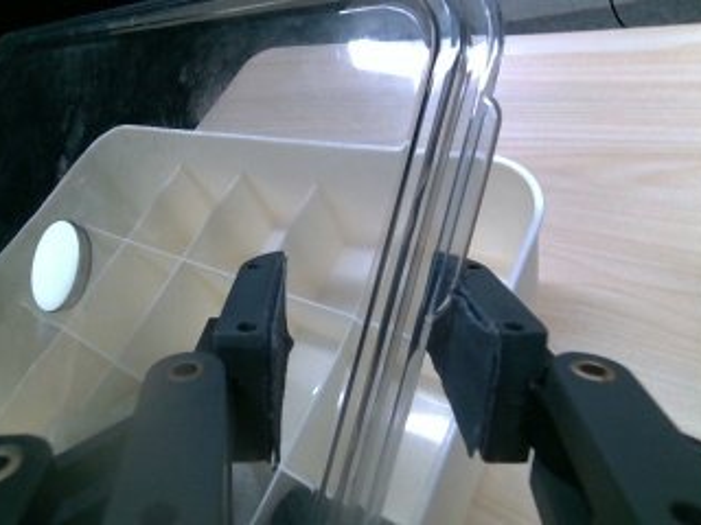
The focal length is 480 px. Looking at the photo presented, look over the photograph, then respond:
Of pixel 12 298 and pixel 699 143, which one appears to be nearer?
pixel 699 143

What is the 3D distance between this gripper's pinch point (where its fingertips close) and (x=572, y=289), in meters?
0.15

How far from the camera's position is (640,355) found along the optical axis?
19.8 centimetres

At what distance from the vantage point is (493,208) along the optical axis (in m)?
0.20

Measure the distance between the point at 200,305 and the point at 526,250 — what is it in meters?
0.17

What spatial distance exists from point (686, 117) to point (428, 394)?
19.0 centimetres

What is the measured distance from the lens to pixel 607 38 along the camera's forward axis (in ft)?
0.96

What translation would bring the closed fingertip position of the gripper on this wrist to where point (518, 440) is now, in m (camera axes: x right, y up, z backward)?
(0.026, -0.023, 0.033)

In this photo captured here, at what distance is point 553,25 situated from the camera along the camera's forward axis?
1250mm

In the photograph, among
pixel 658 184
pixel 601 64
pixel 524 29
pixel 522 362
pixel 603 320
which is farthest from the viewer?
pixel 524 29

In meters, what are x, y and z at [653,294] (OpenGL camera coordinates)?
(0.127, -0.013, -0.209)

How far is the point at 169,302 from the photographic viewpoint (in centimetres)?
24.7

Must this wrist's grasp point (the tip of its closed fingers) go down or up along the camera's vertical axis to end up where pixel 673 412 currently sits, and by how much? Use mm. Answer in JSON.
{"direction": "down", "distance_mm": 49}

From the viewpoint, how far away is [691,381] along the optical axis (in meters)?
0.19

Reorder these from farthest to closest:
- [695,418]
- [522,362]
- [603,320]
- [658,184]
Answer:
1. [658,184]
2. [603,320]
3. [695,418]
4. [522,362]

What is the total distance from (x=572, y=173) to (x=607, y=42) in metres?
0.10

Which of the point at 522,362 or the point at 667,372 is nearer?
the point at 522,362

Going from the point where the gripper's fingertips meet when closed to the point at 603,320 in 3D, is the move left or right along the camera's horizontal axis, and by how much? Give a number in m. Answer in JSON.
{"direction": "right", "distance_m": 0.107}

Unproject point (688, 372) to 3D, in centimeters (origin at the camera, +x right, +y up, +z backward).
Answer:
(12.8, -4.2, -18.9)

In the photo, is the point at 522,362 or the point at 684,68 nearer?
the point at 522,362

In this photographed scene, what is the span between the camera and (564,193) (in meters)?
0.25

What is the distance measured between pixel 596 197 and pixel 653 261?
0.138 feet

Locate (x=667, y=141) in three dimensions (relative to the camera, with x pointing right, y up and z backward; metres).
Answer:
(0.156, 0.060, -0.244)

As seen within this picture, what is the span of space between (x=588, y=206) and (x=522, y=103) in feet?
0.28

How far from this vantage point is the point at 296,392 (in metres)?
0.24

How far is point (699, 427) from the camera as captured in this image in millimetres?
178

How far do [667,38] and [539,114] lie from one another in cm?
7.8
